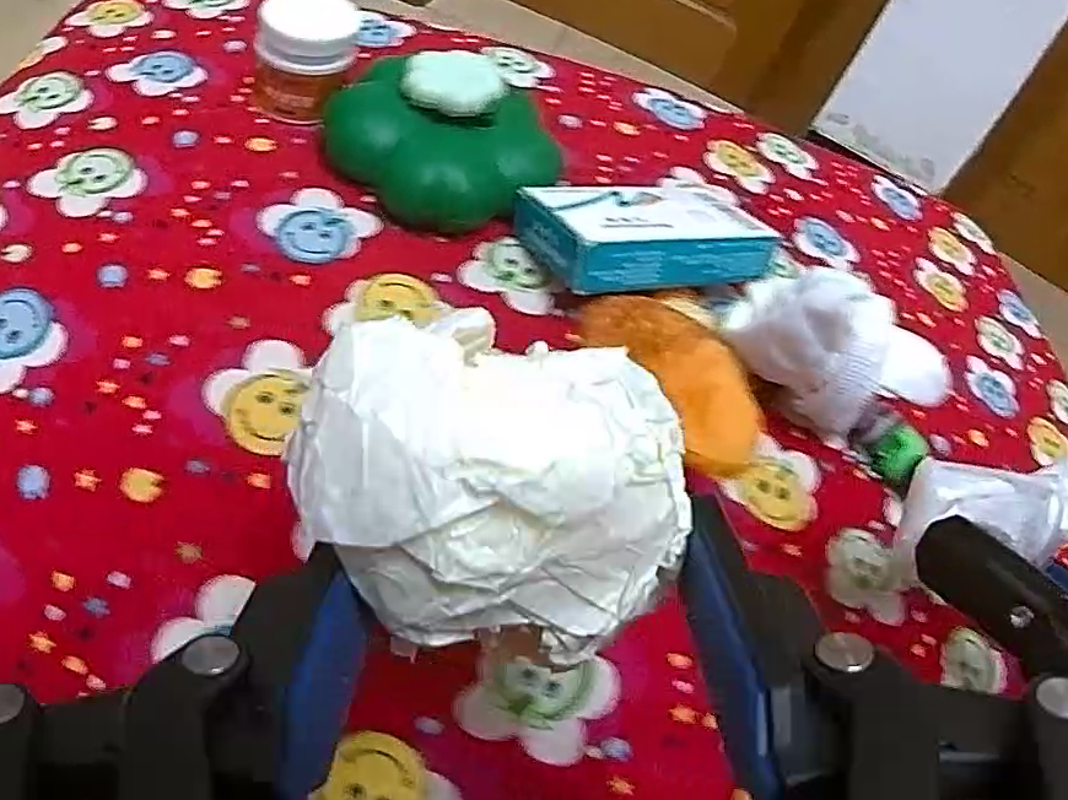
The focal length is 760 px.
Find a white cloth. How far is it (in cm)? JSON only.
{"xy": [483, 488], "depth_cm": 8.6}
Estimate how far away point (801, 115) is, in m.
1.528
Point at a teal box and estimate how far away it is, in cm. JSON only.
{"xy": [605, 239], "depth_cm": 24.3}
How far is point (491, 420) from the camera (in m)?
0.090
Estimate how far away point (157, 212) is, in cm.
22.9
